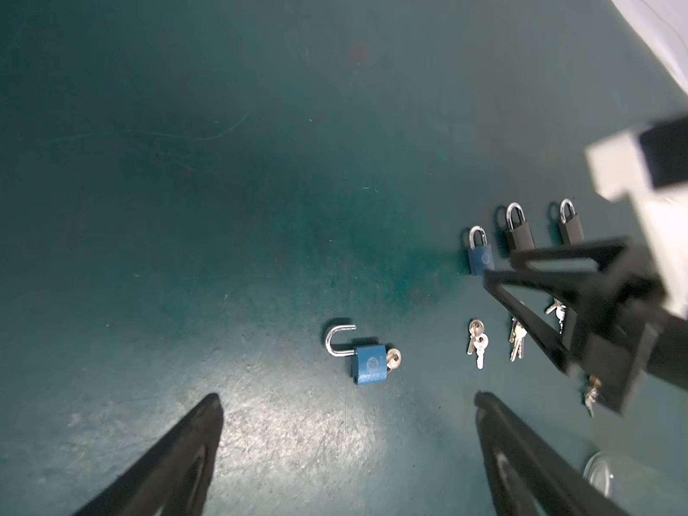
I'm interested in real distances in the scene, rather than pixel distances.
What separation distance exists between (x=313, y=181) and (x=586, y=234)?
368 millimetres

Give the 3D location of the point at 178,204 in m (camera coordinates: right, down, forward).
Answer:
(-0.096, -0.030, 0.170)

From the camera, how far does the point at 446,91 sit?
0.263 metres

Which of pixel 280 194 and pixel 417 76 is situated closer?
pixel 280 194

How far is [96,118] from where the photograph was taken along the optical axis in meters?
0.153

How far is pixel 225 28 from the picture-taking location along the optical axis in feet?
0.593

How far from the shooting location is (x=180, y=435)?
7.1 centimetres

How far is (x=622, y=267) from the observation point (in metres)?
0.171

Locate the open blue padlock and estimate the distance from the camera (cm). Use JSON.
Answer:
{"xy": [369, 363], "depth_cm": 21.1}

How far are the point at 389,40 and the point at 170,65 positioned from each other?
169 mm

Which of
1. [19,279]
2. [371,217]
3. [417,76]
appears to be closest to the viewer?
[19,279]

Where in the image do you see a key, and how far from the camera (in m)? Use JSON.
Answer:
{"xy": [394, 358], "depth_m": 0.228}

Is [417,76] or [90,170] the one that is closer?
[90,170]

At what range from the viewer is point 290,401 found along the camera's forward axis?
0.197 meters

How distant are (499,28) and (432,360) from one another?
0.328 meters

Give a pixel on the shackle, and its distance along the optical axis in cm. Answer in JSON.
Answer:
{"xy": [339, 340], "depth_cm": 21.3}

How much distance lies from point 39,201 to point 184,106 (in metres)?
0.085

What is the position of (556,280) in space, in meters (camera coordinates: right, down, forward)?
(0.135, 0.013, 0.182)

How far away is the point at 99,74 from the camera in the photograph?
15.4cm

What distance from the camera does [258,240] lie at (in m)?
0.189
